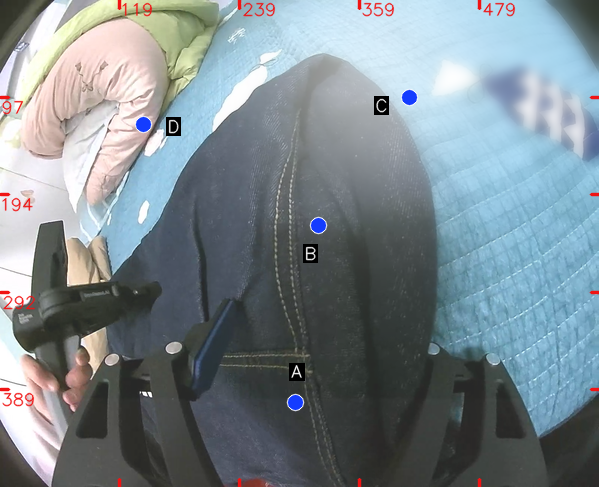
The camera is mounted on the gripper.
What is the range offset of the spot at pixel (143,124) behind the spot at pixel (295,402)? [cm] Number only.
27.9
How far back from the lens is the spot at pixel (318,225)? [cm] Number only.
10.7
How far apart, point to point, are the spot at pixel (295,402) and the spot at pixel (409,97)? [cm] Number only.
18.8
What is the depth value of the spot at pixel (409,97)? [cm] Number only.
11.5
